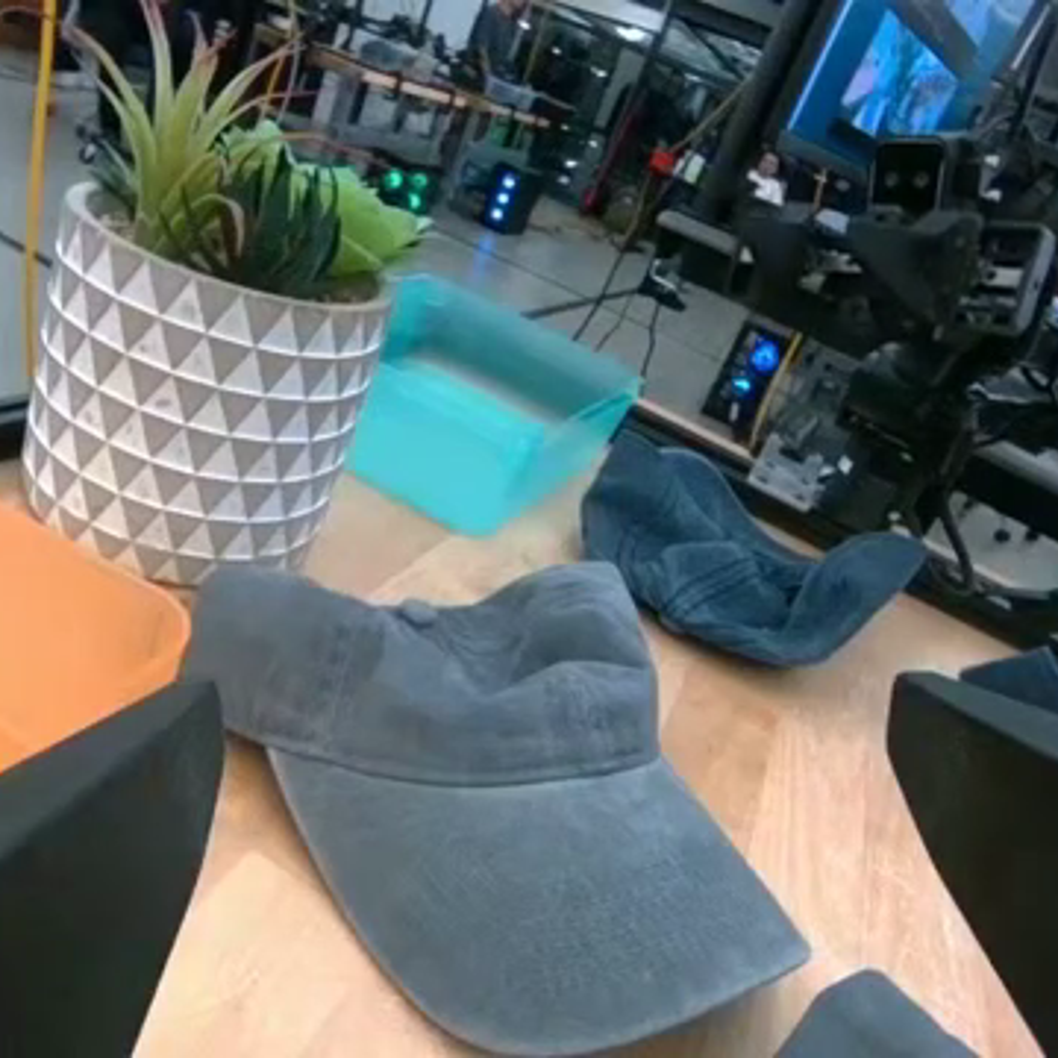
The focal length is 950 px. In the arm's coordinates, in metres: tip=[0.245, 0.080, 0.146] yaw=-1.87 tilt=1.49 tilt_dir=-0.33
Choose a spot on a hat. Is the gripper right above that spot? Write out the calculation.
Hat: at (562, 912)
Going straight down, the gripper lands: below the picture
Error right in the picture ≈ 0.066 m
Error up in the picture ≈ 0.100 m
Picture right, in the arm's axes = (cos(yaw), sin(yaw)) = (cos(-1.87), sin(-1.87)) = (-0.295, -0.956)
Picture up, in the arm's axes = (-sin(yaw), cos(yaw)) = (0.956, -0.295)
Move = error right * picture right + error up * picture up = 0.066 * (-0.295, -0.956) + 0.100 * (0.956, -0.295) = (0.076, -0.093) m
New position = tip + move = (0.245, 0.080) + (0.076, -0.093) = (0.321, -0.013) m
Length of the move = sqrt(0.076^2 + (-0.093)^2) = 0.120 m
Lined up (within 0.02 m)? 0.120 >= 0.02, so no
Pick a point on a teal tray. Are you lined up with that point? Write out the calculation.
Teal tray: at (433, 445)
Going straight down, the gripper lands: below the picture
Error right in the picture ≈ 0.016 m
Error up in the picture ≈ 0.388 m
Picture right, in the arm's axes = (cos(yaw), sin(yaw)) = (cos(-1.87), sin(-1.87)) = (-0.295, -0.956)
Picture up, in the arm's axes = (-sin(yaw), cos(yaw)) = (0.956, -0.295)
Move = error right * picture right + error up * picture up = 0.016 * (-0.295, -0.956) + 0.388 * (0.956, -0.295) = (0.366, -0.130) m
New position = tip + move = (0.245, 0.080) + (0.366, -0.130) = (0.611, -0.050) m
Length of the move = sqrt(0.366^2 + (-0.130)^2) = 0.388 m
Lined up (within 0.02 m)? 0.388 >= 0.02, so no
